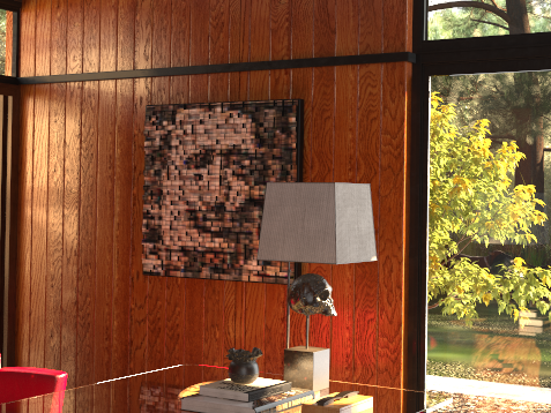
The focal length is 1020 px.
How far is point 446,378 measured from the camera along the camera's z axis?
4.53m

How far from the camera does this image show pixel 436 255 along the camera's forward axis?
456cm

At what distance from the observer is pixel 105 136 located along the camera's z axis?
5440mm

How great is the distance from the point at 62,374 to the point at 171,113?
177 centimetres

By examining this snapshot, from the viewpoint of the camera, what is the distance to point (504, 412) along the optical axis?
4394 mm

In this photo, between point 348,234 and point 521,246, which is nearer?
point 348,234

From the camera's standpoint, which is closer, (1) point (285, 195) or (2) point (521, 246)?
(1) point (285, 195)

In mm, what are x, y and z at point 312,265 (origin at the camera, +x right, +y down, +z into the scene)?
(172, 277, 4790)

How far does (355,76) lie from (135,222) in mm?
1443

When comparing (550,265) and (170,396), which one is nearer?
(170,396)

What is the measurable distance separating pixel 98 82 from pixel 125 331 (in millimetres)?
1334

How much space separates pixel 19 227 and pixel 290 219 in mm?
2686

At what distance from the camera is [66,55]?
559cm

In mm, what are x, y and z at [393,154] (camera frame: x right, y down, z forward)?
(526, -235, 4577)

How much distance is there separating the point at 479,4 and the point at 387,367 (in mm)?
1654

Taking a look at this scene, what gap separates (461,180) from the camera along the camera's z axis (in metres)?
4.50

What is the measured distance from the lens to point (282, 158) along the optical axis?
480 cm

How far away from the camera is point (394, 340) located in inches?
180

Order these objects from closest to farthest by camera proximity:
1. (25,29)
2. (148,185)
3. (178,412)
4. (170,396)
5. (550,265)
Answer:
(178,412), (170,396), (550,265), (148,185), (25,29)

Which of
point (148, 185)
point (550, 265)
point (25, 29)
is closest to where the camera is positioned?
point (550, 265)

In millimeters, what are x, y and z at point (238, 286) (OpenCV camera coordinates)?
(-180, 391, 5002)

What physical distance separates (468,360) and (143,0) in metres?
2.46

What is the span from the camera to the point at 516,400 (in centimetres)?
437
